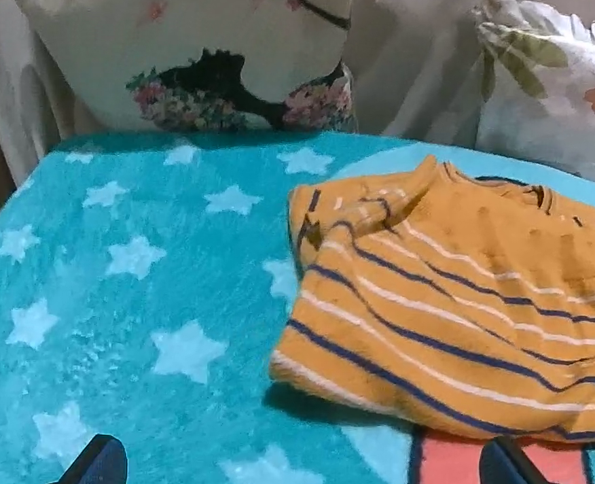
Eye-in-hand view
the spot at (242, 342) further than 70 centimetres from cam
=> no
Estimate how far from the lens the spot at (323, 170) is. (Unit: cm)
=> approx. 45.7 centimetres
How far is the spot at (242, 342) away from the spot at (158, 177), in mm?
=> approx. 247 millimetres
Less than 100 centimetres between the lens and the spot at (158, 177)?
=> yes
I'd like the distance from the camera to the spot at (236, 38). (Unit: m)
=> approx. 0.390 metres
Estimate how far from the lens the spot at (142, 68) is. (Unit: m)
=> approx. 0.419 metres
